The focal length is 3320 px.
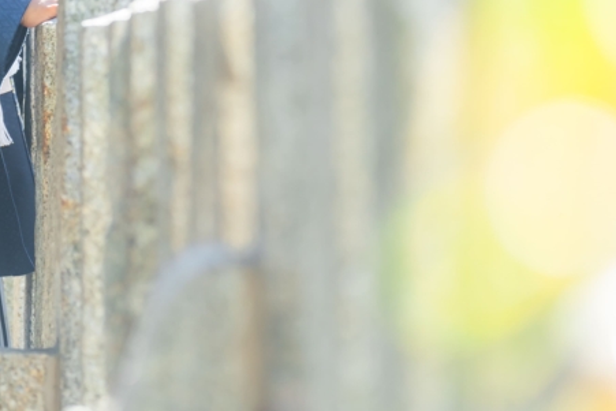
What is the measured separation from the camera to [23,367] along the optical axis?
5.53 metres

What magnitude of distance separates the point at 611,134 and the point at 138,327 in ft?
5.56

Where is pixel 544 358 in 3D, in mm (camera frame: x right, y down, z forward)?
(193, 125, 2724)

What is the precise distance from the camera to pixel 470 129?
280cm

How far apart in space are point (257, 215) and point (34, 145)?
114 inches

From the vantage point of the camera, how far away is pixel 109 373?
465 cm

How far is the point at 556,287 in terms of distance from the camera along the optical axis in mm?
2775

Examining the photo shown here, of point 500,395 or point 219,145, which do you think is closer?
point 500,395

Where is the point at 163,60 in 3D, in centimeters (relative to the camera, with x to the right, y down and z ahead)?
(-19, -19, 432)

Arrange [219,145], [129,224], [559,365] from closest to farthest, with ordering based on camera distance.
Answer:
[559,365] → [219,145] → [129,224]

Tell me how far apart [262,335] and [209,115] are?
1.91 ft

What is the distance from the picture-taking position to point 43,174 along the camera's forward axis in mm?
6166

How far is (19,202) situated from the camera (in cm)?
633

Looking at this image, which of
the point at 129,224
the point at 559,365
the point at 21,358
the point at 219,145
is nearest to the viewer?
the point at 559,365

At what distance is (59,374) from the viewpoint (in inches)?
216

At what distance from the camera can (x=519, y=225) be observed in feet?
9.21

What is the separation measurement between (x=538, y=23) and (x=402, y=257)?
25cm

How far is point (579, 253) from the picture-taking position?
9.17 feet

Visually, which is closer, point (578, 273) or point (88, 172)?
point (578, 273)

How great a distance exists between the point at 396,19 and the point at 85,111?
2.37m

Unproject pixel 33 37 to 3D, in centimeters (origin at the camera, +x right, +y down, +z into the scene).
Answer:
(-53, -33, 646)

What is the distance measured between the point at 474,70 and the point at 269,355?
716mm

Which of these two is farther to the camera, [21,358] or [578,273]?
[21,358]
